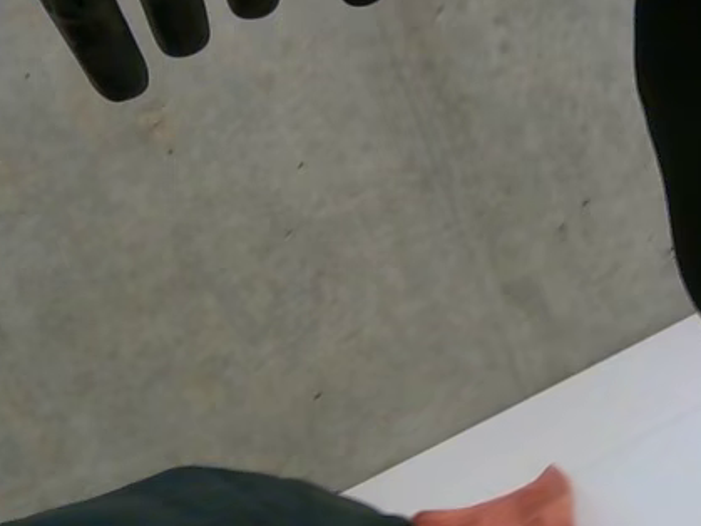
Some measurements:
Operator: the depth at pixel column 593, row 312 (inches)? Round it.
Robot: 28 inches
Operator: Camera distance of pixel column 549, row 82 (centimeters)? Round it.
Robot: 69 centimeters
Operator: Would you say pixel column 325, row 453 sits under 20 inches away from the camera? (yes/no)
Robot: No
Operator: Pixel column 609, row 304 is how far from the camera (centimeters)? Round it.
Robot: 71 centimeters
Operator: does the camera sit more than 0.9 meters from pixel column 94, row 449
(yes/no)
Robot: No
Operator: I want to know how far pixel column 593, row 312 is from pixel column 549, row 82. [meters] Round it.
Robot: 0.25 meters
